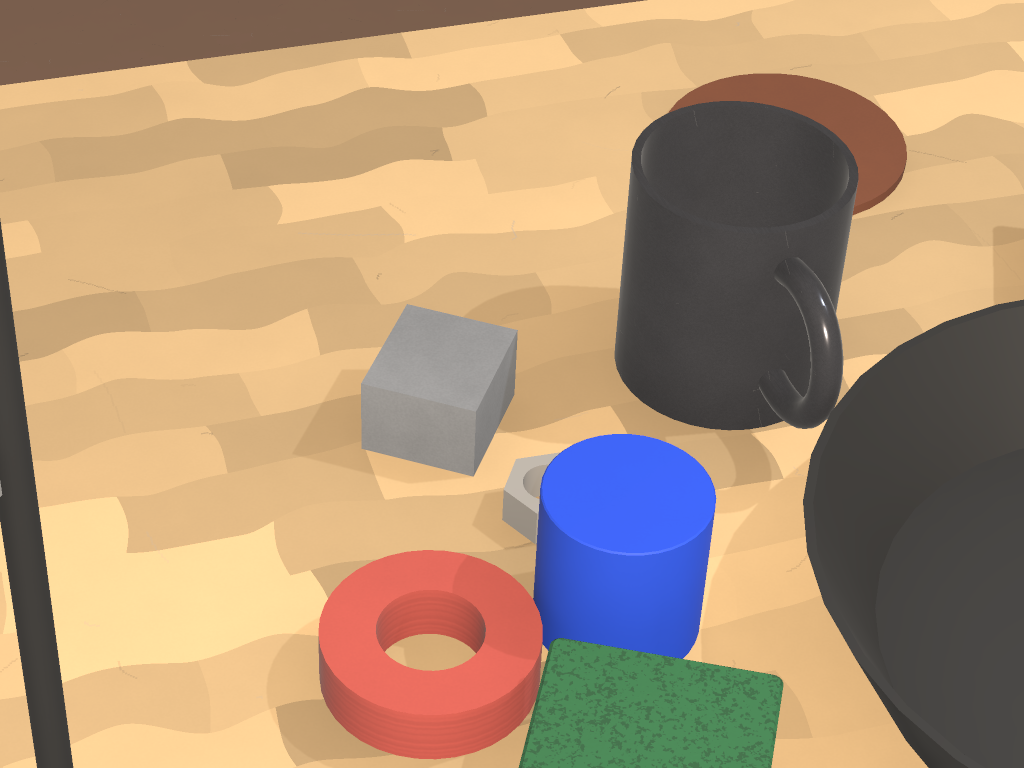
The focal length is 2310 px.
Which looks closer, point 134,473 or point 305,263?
point 134,473

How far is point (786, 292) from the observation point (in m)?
0.73

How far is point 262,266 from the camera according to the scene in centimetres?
82.6

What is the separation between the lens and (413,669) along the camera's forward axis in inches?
25.89

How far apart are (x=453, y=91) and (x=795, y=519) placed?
264 mm

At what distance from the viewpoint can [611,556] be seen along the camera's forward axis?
0.65 metres

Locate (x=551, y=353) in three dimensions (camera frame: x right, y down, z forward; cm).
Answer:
(1.4, -1.1, 79.5)

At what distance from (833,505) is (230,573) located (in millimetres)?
185

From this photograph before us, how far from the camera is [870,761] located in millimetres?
663

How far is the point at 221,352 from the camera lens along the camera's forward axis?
0.79m

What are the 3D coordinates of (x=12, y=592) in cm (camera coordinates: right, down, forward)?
(-11.7, 4.9, 53.8)

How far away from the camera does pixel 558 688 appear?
25.06 inches

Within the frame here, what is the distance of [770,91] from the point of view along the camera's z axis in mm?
916

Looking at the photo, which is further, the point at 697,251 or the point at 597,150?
the point at 597,150

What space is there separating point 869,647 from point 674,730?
0.253ft

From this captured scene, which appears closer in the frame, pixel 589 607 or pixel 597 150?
pixel 589 607

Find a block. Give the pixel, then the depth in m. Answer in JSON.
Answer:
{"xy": [438, 389], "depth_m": 0.736}

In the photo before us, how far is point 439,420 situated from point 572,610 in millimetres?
94
